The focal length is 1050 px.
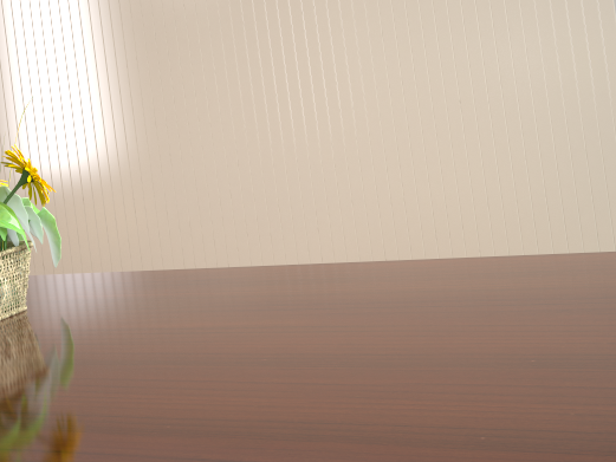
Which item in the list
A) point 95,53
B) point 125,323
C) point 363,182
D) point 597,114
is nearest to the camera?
point 125,323

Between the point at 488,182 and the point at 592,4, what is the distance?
717mm

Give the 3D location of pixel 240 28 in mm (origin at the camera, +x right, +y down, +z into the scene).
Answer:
(-262, -791, 4052)

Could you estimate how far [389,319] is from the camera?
1.07 metres

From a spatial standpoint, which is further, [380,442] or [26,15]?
[26,15]

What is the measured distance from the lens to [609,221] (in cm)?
367

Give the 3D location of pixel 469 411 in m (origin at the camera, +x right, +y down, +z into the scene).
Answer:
(0.11, 0.12, 0.77)

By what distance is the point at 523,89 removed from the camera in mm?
3691

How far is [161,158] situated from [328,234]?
78 cm

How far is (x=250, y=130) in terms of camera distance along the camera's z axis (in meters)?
4.12

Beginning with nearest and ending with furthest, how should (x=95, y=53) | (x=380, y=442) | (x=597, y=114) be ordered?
(x=380, y=442)
(x=597, y=114)
(x=95, y=53)

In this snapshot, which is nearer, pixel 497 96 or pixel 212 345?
pixel 212 345

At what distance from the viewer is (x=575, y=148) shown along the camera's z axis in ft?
12.0

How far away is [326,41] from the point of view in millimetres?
3929

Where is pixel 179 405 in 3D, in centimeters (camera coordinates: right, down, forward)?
(-10, 14, 86)

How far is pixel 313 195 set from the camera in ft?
13.3

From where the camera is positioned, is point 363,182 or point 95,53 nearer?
point 363,182

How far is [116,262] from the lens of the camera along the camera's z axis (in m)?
4.46

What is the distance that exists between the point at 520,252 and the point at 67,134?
195cm

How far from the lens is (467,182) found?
3827 mm

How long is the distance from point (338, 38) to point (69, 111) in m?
1.28

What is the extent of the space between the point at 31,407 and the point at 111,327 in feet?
0.91

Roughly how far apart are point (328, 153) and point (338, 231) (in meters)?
0.30
